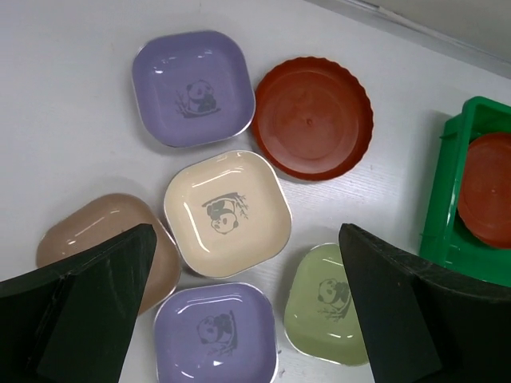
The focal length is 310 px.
### Was the camera aimed too far right to have the bright green rectangular plastic bin near x=448, y=245 centred?
no

### Moving sideways at a steady speed, the bright green rectangular plastic bin near x=448, y=245 would exit the picture quickest by heading which way, left or right?
right

